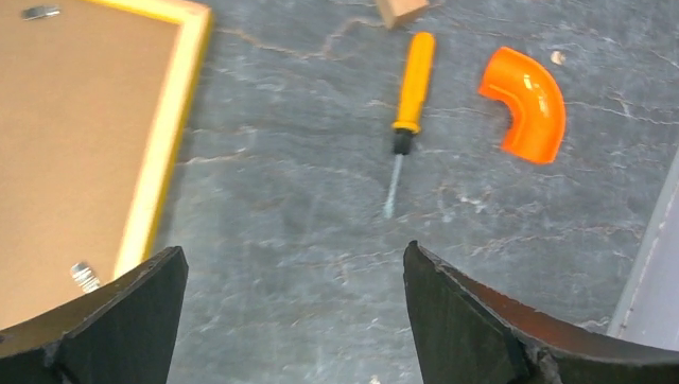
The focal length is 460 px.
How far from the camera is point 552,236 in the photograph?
0.356 m

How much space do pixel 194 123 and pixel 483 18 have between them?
229mm

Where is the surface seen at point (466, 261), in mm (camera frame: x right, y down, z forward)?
(92, 51, 345)

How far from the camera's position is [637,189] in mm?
368

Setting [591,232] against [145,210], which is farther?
[591,232]

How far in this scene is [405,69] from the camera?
34.7cm

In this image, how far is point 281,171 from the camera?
329 mm

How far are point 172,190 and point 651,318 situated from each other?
0.361 metres

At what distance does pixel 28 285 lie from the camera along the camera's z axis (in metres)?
0.290

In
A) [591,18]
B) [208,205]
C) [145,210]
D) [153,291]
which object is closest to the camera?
[153,291]

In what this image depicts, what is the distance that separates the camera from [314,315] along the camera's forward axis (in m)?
0.327

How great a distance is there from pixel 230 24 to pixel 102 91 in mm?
103

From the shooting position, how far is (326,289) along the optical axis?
1.079 ft

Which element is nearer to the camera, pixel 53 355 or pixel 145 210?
pixel 53 355

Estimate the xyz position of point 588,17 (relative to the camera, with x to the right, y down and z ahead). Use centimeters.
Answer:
(18.9, -13.3, 37.1)

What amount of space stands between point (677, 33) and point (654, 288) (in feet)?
0.648

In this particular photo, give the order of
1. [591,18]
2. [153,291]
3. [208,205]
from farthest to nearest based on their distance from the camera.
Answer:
[591,18] > [208,205] > [153,291]

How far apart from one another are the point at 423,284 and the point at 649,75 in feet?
1.138

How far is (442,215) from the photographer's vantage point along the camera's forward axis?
34.4 cm

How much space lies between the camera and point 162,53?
31.4cm

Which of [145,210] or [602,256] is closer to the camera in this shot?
[145,210]

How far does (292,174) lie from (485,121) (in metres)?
0.150

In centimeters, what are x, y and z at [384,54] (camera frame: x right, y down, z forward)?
(3.2, -10.1, 34.5)
